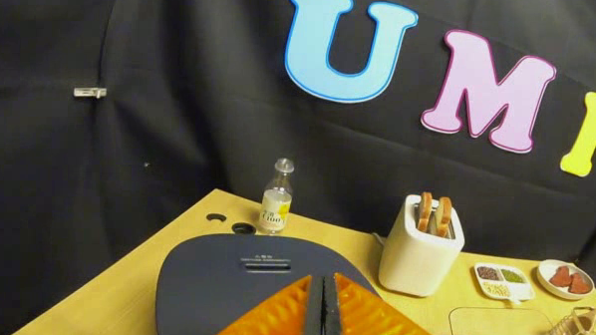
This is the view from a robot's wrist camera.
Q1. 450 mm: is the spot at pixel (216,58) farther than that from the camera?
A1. Yep.

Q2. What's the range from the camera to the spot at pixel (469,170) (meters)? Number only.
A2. 0.790

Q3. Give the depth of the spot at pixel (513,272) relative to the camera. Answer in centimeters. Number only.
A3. 65.8

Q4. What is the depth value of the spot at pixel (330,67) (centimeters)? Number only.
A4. 76.5

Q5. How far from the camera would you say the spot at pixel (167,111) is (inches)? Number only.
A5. 33.3

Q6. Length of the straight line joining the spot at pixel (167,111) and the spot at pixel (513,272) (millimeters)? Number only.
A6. 1077

